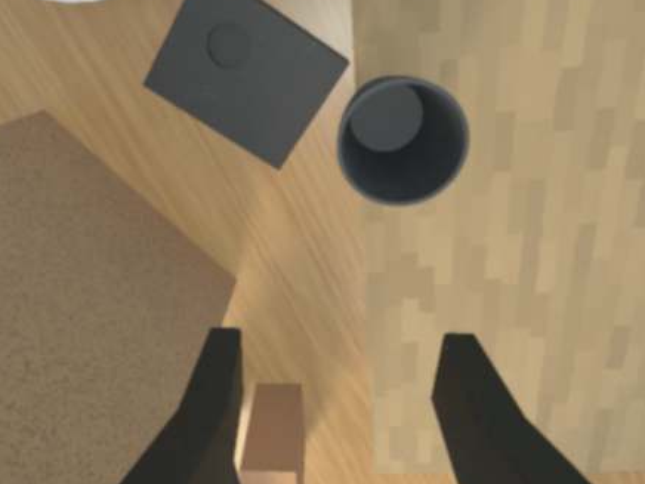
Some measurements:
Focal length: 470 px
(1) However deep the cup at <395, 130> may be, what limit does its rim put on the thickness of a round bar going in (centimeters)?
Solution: 5.4
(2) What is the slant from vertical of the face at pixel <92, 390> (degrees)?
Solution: 0
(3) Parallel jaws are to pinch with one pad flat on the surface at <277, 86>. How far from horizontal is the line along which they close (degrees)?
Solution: 90
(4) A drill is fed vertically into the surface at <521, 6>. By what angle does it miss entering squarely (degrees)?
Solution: 0
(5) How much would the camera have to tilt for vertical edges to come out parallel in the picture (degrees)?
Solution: 64
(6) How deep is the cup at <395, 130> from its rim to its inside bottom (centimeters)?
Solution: 6.4
